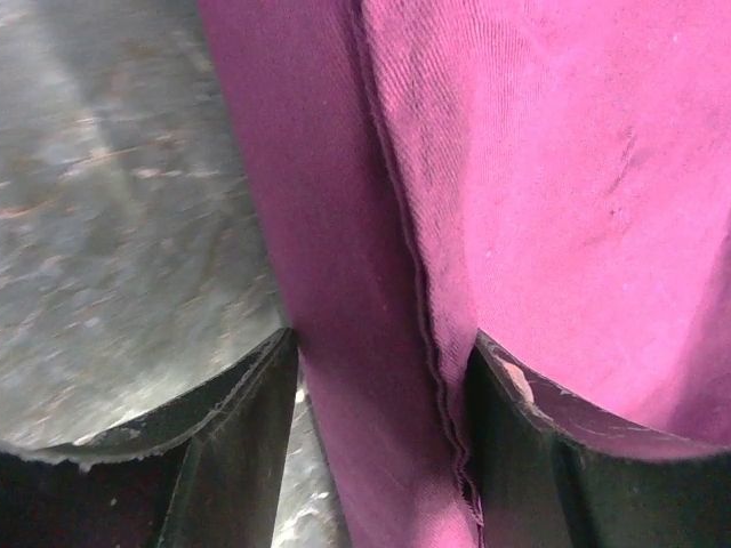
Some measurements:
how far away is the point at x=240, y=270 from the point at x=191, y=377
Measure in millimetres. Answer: It comes to 35mm.
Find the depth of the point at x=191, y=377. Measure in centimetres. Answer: Depth: 15.0cm.
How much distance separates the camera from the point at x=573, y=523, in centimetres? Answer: Roughly 6.0cm.
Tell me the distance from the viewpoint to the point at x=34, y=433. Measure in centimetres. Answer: 12.7cm.
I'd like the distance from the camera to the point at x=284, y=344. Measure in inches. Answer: Roughly 5.1in from the viewpoint.
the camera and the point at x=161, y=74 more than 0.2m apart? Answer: No
